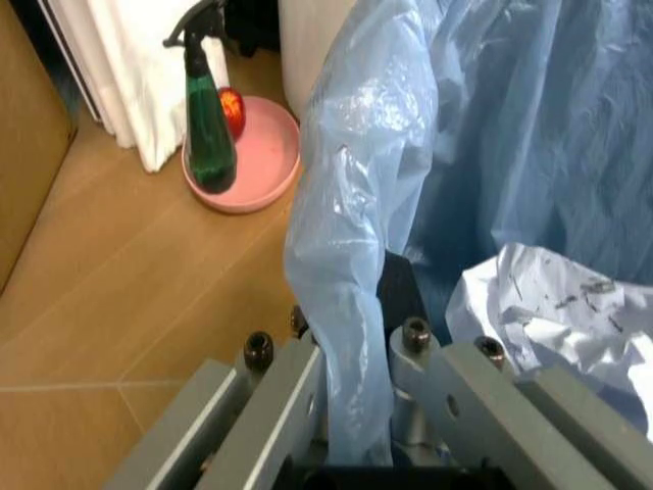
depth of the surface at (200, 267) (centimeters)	50.8
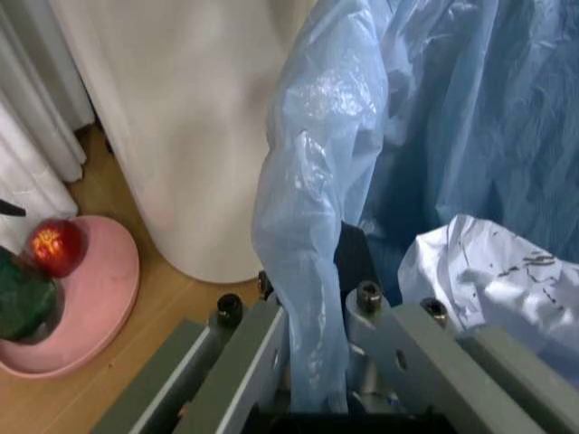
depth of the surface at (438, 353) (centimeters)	6.9
